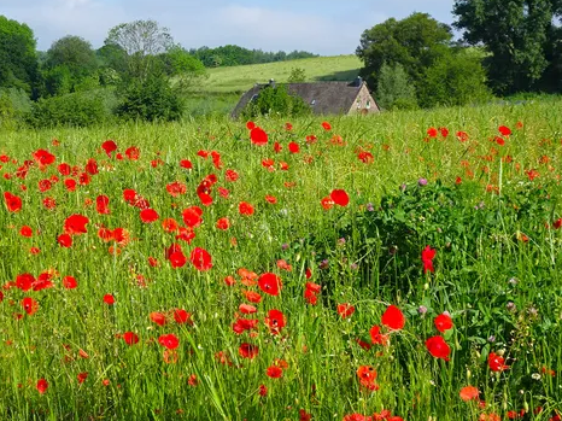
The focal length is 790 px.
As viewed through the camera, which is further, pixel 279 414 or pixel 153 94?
pixel 153 94

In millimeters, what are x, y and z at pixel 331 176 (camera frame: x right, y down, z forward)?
(319, -217, 5100)

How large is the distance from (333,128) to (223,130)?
150 cm

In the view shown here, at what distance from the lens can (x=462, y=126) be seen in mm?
8028

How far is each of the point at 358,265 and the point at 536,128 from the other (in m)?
4.73

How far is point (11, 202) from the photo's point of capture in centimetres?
400

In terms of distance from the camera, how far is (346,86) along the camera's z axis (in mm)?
63586

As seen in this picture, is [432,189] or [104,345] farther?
[432,189]

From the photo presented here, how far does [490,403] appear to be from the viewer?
2.28m

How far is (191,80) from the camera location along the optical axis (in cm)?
5686

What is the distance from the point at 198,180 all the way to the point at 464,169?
186 cm

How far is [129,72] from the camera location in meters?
58.4

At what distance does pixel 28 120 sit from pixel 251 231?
29803 mm

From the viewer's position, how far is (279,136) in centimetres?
718

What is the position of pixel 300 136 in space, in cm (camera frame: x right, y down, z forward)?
(18, -66, 709)

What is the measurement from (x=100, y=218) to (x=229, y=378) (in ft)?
8.18

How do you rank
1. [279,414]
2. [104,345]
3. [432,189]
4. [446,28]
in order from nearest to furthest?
1. [279,414]
2. [104,345]
3. [432,189]
4. [446,28]

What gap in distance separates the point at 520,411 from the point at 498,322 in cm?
31

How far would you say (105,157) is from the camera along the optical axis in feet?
22.5

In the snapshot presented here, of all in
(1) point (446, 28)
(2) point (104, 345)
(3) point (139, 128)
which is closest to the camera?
(2) point (104, 345)

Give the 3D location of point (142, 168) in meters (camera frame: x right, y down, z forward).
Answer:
(-1.08, -0.33, 6.11)

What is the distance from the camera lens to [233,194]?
4768 mm

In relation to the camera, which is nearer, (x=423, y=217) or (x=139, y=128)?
(x=423, y=217)
